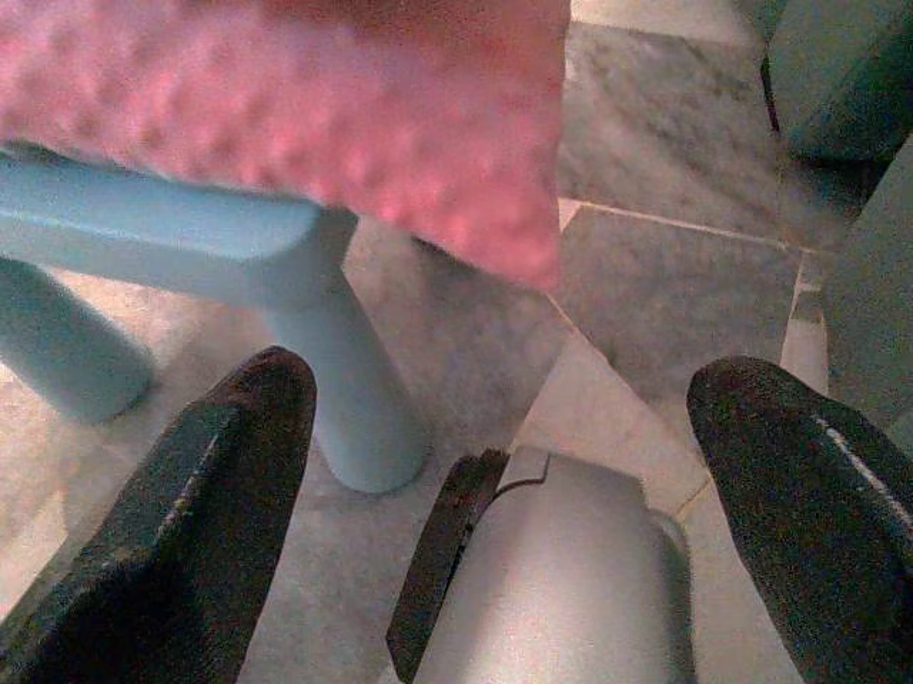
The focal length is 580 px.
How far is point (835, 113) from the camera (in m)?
0.545
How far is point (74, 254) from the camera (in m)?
0.257
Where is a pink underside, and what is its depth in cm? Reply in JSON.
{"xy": [327, 109], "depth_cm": 18.6}
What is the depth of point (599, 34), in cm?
79.4
